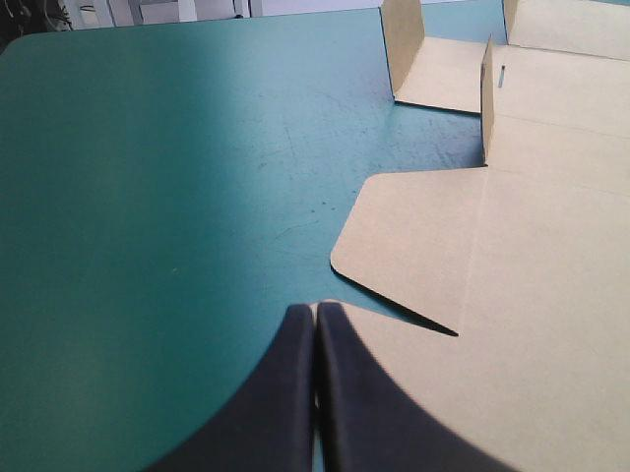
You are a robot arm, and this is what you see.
pixel [319, 166] z-depth: 44.8 cm
sensor-to-pixel [433, 33] distance: 65.9 cm
pixel [271, 235] depth value: 38.3 cm
pixel [558, 61] depth beyond pixel [397, 157]: 13.3 cm
further back: pixel [124, 129] or pixel [540, 414]: pixel [124, 129]
